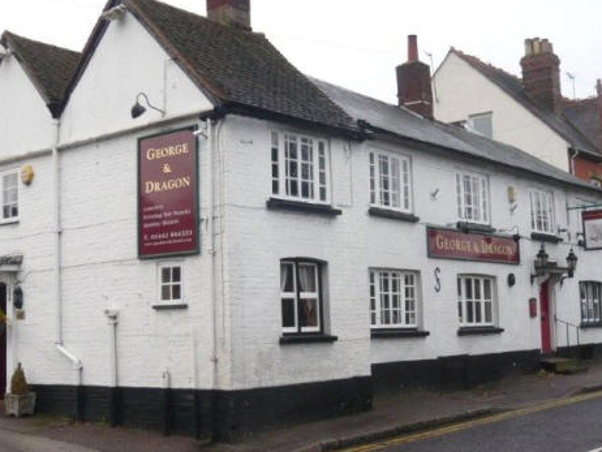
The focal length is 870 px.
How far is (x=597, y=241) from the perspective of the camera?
25.9 m

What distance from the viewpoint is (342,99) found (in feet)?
69.3

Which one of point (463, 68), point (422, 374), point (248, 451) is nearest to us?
point (248, 451)

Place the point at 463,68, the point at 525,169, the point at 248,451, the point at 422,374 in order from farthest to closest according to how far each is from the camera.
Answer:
the point at 463,68 > the point at 525,169 > the point at 422,374 > the point at 248,451

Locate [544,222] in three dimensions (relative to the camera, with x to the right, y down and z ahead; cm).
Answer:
(699, -12, 2527)

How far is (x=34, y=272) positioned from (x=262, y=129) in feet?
18.9

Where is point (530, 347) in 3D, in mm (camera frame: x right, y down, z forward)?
(6141, 3234, 23544)

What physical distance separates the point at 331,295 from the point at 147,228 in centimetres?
348

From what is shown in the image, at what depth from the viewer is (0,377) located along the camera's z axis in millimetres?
18178

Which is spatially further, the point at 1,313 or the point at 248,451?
the point at 1,313

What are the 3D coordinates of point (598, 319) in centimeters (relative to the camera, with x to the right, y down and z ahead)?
(939, 295, 2785)

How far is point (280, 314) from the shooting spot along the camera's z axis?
47.8 ft

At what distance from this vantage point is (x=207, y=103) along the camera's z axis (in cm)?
1419

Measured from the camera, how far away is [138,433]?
47.7ft

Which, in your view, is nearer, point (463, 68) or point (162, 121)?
point (162, 121)

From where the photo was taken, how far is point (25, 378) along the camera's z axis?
16832mm

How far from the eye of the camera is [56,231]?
1652cm

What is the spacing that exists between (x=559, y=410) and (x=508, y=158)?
1038 centimetres

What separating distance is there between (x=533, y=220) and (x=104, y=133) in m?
13.4

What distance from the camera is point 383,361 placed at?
59.4 feet

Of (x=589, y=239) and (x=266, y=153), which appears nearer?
(x=266, y=153)

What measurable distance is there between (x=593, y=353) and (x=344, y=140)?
14237 millimetres

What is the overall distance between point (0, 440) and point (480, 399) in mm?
9628
